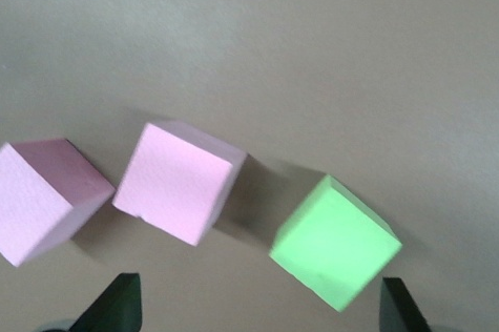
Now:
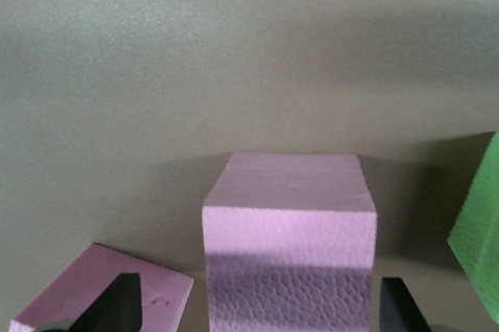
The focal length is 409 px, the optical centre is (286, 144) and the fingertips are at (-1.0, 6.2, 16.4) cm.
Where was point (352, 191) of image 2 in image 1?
[229, 156]
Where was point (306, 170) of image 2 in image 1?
[213, 142]
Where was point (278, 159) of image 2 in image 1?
[202, 133]
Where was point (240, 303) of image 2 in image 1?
[143, 179]
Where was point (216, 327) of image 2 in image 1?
[124, 190]
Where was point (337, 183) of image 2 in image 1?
[225, 151]
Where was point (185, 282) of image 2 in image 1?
[108, 186]
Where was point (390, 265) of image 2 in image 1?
[238, 230]
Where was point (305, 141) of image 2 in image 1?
[221, 132]
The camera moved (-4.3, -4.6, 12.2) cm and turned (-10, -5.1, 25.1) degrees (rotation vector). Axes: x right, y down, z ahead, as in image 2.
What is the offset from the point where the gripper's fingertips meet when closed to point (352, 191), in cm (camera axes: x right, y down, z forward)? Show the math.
Match in image 1: (229, 156)
Lens distortion: small
Without the rotation = (229, 156) rotated by (10, 5.1, -25.1) degrees = (259, 102)
Parallax in x = 259 - 352 = -93 px
Pixels from centre = 259 - 286 = -27 px
Depth = (focal length * move right - pixels from centre * move ahead) / parallax = (409 * (-4.3) - (-27) * 12.2) / (-93) = (-1758.7 - (-329.4)) / (-93) = -1429.3 / (-93) = 15.4 cm
Right of the camera = (x - centre x) * depth / focal length = (352 - 286) * 15.4 / 409 = 2.5 cm
Down from the camera = (y - centre y) * depth / focal length = (191 - 144) * 15.4 / 409 = 1.8 cm
Offset = (right, down, depth) - fingertips = (2.5, 1.8, 15.4) - (-1.0, 6.2, 16.4) = (3.5, -4.4, -1.0) cm
Would the fingertips close on that exact spot? no
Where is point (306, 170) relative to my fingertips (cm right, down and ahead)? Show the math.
Match in image 1: (213, 142)
Lens distortion: small
Without the rotation = (213, 142) rotated by (10, 5.1, -25.1) degrees = (239, 96)
Parallax in y = 96 - 170 = -74 px
Pixels from centre = 96 - 144 = -48 px
Depth = (focal length * move down - pixels from centre * move ahead) / parallax = (409 * (-4.6) - (-48) * 12.2) / (-74) = (-1881.4 - (-585.6)) / (-74) = -1295.8 / (-74) = 17.5 cm
Right of the camera = (x - centre x) * depth / focal length = (306 - 286) * 17.5 / 409 = 0.9 cm
Down from the camera = (y - centre y) * depth / focal length = (170 - 144) * 17.5 / 409 = 1.1 cm
Offset = (right, down, depth) - fingertips = (0.9, 1.1, 17.5) - (-1.0, 6.2, 16.4) = (1.9, -5.1, 1.1) cm
Would the fingertips close on that exact spot? no
